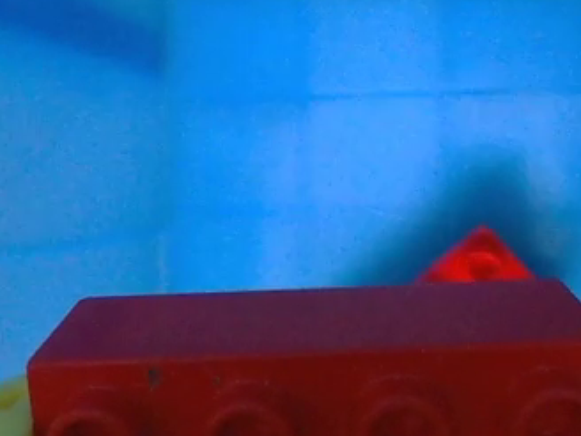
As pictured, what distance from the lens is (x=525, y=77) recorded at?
0.184m

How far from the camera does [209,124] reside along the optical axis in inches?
8.20

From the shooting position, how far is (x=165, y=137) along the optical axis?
20.9 cm

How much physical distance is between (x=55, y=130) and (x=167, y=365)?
10.0 cm

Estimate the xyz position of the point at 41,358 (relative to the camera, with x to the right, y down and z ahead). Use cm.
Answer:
(-2.6, 1.5, 7.6)

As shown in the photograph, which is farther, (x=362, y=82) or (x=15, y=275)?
(x=362, y=82)

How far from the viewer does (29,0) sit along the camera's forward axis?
0.147m

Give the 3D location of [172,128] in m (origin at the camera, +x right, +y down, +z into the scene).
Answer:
(-0.036, -0.027, 0.211)

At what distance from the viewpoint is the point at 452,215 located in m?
0.192

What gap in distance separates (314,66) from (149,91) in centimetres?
4.8

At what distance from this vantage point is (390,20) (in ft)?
0.631

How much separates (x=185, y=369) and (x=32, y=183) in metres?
0.093

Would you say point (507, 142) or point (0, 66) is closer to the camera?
point (0, 66)

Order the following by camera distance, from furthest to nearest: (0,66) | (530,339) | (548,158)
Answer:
(548,158) > (0,66) > (530,339)

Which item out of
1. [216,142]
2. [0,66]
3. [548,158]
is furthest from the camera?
[216,142]

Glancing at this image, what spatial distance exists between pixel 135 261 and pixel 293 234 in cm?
4.5

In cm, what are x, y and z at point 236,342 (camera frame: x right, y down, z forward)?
(-0.6, 1.3, 7.6)

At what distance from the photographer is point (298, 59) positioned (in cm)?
20.0

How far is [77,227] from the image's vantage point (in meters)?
0.167

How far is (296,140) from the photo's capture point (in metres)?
0.202

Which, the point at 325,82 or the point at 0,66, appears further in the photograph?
the point at 325,82

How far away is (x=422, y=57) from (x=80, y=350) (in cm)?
14.2

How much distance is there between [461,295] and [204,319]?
1.18 inches
